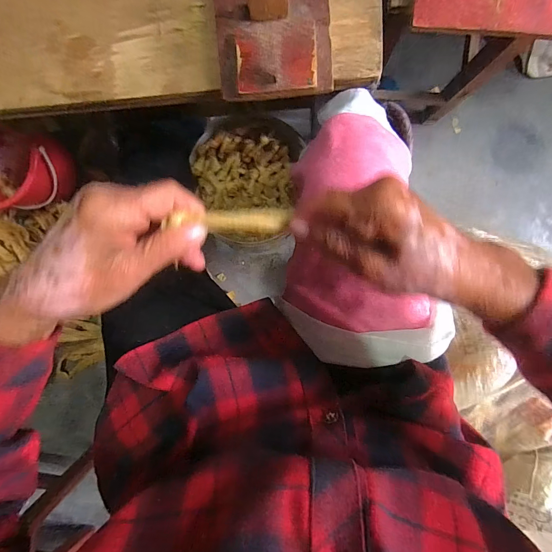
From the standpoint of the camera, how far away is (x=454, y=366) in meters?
0.61

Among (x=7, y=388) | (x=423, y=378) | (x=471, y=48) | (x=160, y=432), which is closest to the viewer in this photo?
(x=7, y=388)

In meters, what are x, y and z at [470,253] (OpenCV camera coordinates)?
(0.111, -0.013, 0.189)

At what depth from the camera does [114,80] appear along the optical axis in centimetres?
37.3

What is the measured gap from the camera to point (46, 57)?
0.38 meters

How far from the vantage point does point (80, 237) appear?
17.8 cm

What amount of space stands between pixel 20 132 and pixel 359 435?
2.994 feet

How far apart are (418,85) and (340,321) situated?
701 millimetres

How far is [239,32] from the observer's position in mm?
340

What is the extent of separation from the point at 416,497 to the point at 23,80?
559 millimetres

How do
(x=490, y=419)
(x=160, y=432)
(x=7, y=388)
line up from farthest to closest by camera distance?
(x=490, y=419), (x=160, y=432), (x=7, y=388)

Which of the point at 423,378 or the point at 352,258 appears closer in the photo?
the point at 352,258

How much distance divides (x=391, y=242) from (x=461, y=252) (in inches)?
1.66

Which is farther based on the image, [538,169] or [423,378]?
[538,169]

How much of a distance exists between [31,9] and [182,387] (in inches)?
18.04

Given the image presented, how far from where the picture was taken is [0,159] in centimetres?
80.6

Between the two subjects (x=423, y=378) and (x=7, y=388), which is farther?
(x=423, y=378)

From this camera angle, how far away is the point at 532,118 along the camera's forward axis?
0.79 metres

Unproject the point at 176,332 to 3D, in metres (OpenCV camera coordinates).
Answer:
(-0.119, 0.068, 0.397)

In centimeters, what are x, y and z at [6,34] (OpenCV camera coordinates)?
(-30.9, -27.7, 37.9)

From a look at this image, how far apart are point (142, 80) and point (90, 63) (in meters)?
0.07

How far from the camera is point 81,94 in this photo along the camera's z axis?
1.256 ft

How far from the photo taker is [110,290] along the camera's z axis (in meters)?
0.19
